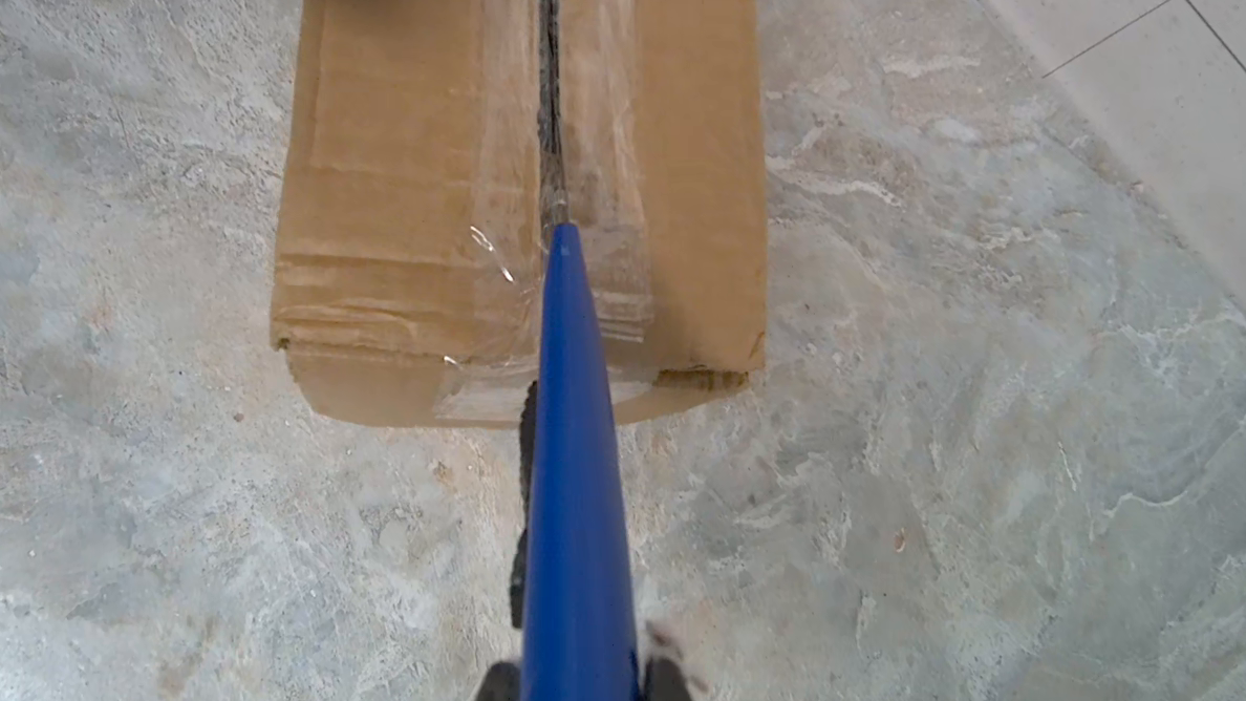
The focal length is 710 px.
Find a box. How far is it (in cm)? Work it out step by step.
Pixel: (523, 70)
Endpoints: (297, 66), (757, 74)
Apparent size = sqrt((757 - 297)^2 + (74 - 66)^2) = 460 px
Actual size: about 12.6 cm
Distance = focal length * actual size / apparent size = 710 * 12.6 / 460 = 19.4 cm
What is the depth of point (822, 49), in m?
0.427
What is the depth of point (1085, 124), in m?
0.478
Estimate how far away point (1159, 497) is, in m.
0.426
